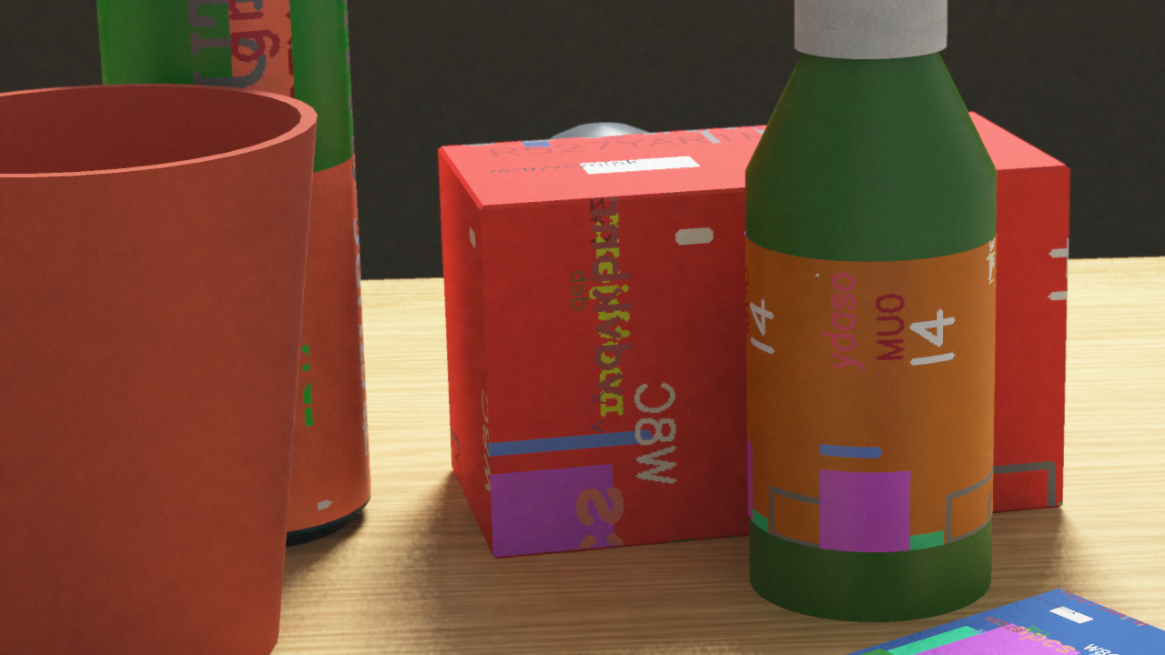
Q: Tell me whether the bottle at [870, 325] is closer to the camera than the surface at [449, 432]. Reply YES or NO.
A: YES
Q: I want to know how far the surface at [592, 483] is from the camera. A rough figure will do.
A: 59 centimetres
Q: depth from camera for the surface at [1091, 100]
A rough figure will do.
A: 103 centimetres
